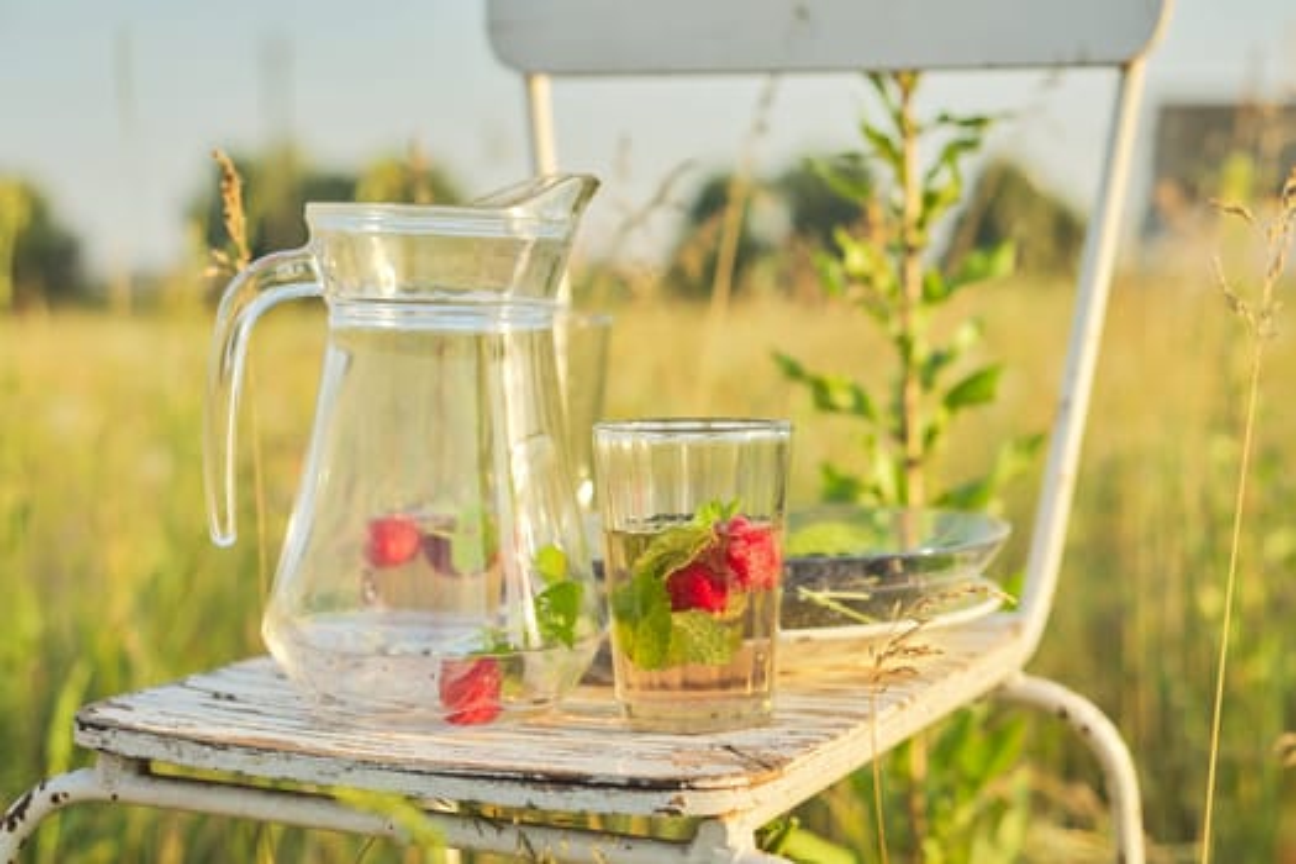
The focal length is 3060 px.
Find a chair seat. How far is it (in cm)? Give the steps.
Location: (566, 741)
Edge pixels: (77, 741), (1018, 660)
Size in pixels = √((1018 − 77)² + (741 − 660)²) = 944 px
True size ≈ 36.5 cm
Depth = focal length × true size ÷ size in pixels = 3060 × 36.5 ÷ 944 = 118.3 cm
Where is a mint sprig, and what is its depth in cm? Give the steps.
Location: (655, 601)
Edge pixels: (660, 667), (699, 507)
Size in pixels = √((699 − 660)² + (667 − 507)²) = 165 px
True size ≈ 6.3 cm
Depth = focal length × true size ÷ size in pixels = 3060 × 6.3 ÷ 165 = 116.8 cm
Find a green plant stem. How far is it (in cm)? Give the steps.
Location: (912, 292)
Edge pixels: (907, 75), (912, 504)
Size in pixels = √((912 − 907)² + (504 − 75)²) = 429 px
True size ≈ 23.0 cm
Depth = focal length × true size ÷ size in pixels = 3060 × 23.0 ÷ 429 = 164.1 cm
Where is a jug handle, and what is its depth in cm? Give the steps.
Location: (233, 364)
Edge pixels: (213, 541), (272, 253)
Size in pixels = √((272 − 213)² + (541 − 253)²) = 294 px
True size ≈ 12.1 cm
Depth = focal length × true size ÷ size in pixels = 3060 × 12.1 ÷ 294 = 125.9 cm
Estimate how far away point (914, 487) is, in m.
1.660
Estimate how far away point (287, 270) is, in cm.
125.9
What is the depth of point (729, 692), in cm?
119.3
